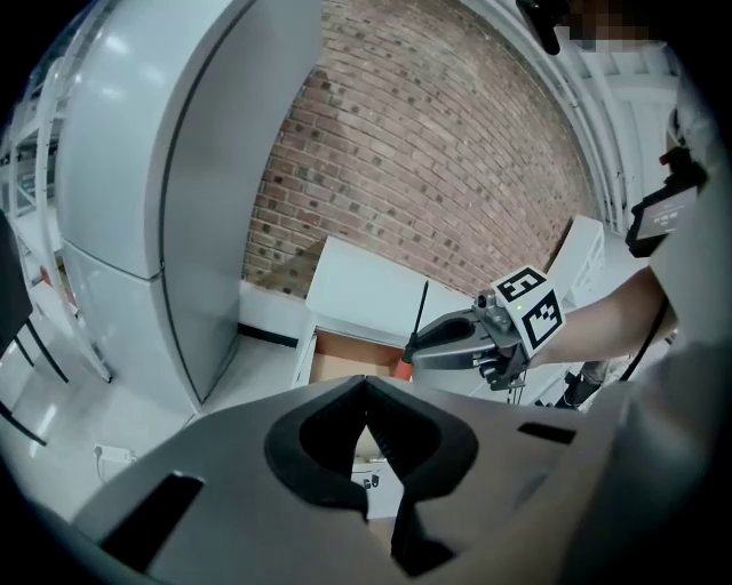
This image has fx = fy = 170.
> camera distance: the drawer @ (337, 355) less than the brick wall @ (435, 150)?
1: Yes 2: No
1: Yes
> Does the point at (312, 257) or the point at (336, 279) sit farther from the camera?
1: the point at (312, 257) 2: the point at (336, 279)
1: the point at (312, 257)
> Depth reading at the point at (324, 266)?
1: 21.3 cm 2: 4.6 cm 3: 45.9 cm 4: 9.9 cm
3: 45.9 cm
> Nearer to camera: the point at (499, 381), or the point at (281, 218)?
1: the point at (499, 381) 2: the point at (281, 218)
1: the point at (499, 381)
